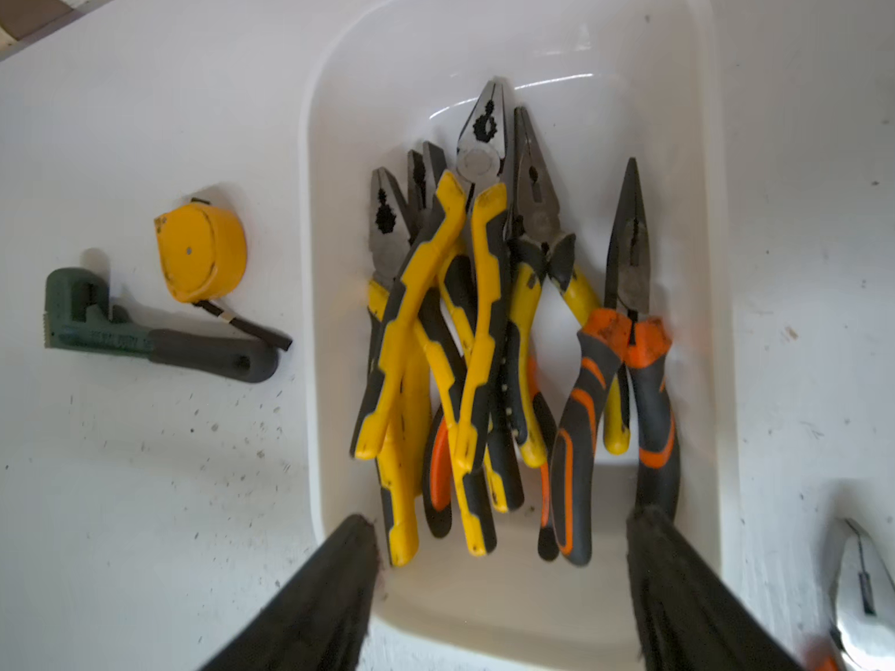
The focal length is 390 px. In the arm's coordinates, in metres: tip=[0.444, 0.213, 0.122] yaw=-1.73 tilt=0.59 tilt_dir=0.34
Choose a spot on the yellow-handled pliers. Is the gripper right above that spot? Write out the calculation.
Yellow-handled pliers: pixel (542, 247)
Where the gripper would land: (547, 454)
Gap right in the image ≈ -0.003 m
Gap up in the image ≈ 0.085 m
Image right, in the arm's axes = (cos(yaw), sin(yaw)) = (cos(-1.73), sin(-1.73)) = (-0.159, -0.987)
Image up, in the arm's axes = (-sin(yaw), cos(yaw)) = (0.987, -0.159)
Move = gap right × image right + gap up × image up = -0.003 × (-0.159, -0.987) + 0.085 × (0.987, -0.159) = (0.084, -0.011) m
Target = tip + move = (0.444, 0.213) + (0.084, -0.011) = (0.528, 0.202) m
Length of the move = √(0.084² + (-0.011)²) = 0.085 m
Lined up (within 0.02 m)? 0.085 ≥ 0.02, so no
